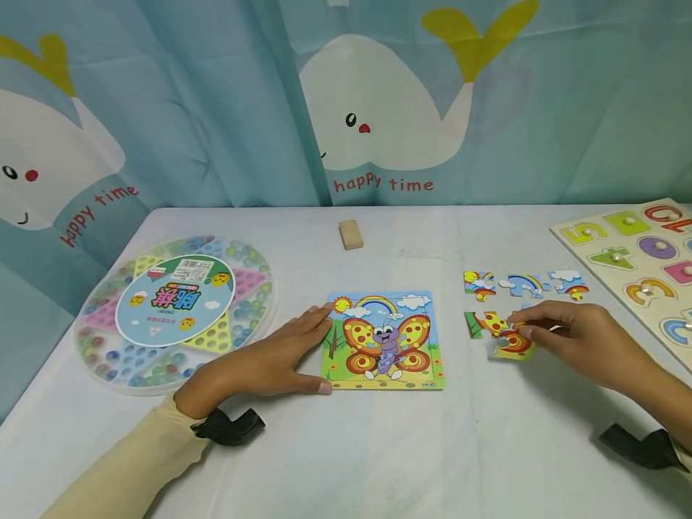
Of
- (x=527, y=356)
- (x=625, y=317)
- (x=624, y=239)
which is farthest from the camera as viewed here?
(x=624, y=239)

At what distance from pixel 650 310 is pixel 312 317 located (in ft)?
1.438

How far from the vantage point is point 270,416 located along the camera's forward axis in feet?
1.317

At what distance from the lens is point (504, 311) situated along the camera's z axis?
454mm

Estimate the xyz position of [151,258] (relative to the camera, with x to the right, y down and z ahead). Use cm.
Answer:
(-31.6, -0.1, 56.4)

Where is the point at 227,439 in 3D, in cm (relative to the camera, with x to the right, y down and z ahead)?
(-12.0, 20.2, 34.9)

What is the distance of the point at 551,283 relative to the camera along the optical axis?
479 millimetres

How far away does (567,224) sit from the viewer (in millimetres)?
547

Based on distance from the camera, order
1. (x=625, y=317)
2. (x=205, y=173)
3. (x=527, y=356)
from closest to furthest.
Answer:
(x=527, y=356) → (x=625, y=317) → (x=205, y=173)

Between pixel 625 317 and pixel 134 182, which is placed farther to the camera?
pixel 134 182

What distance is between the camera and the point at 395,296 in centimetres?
48.4

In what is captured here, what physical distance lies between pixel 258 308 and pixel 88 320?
240 mm

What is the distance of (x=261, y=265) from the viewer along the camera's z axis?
540mm

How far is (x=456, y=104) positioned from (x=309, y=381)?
0.422 meters

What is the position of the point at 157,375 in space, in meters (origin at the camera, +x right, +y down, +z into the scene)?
(-0.235, 0.160, 0.432)

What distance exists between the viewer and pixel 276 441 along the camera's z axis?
1.257ft

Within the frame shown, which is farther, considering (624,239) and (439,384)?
(624,239)

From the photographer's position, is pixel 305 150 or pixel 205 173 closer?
pixel 305 150

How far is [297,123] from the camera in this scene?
19.69 inches

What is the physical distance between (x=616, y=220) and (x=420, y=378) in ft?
1.425

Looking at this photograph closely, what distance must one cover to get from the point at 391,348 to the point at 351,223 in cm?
25.0

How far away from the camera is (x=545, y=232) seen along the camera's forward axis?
0.544 meters

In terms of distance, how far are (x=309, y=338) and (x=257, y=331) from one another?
8.4 centimetres
